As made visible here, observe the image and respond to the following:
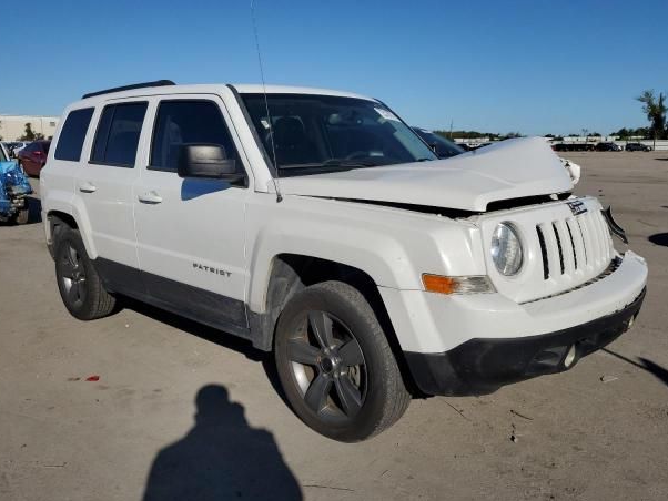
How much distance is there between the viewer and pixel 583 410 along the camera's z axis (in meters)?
3.58

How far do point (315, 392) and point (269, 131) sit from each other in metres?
1.63

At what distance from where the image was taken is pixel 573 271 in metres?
3.08

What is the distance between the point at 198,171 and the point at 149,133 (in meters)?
1.22

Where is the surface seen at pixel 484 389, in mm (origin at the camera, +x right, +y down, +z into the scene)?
(714, 661, 2847)

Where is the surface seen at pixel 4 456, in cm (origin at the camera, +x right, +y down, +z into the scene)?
(-176, 110, 322)

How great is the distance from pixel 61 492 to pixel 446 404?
219 cm

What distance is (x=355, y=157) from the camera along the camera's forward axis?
4049 mm

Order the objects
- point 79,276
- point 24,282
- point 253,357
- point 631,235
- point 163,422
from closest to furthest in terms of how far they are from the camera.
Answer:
1. point 163,422
2. point 253,357
3. point 79,276
4. point 24,282
5. point 631,235

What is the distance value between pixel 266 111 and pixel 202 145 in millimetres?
595

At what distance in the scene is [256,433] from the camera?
343cm

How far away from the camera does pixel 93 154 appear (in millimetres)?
5036

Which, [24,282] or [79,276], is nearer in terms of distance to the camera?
[79,276]

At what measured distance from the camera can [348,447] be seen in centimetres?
325

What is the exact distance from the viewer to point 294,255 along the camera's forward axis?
341 cm

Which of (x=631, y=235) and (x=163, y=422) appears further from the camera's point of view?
(x=631, y=235)

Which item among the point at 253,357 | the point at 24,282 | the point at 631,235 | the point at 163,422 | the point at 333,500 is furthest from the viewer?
the point at 631,235

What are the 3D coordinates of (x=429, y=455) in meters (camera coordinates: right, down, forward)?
(0.50, 1.08, 3.15)

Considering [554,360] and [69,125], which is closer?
[554,360]

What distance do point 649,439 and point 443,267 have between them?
164 centimetres

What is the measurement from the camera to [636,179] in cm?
2343

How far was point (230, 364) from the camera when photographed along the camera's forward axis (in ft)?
14.6

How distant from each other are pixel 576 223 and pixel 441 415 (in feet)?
4.46
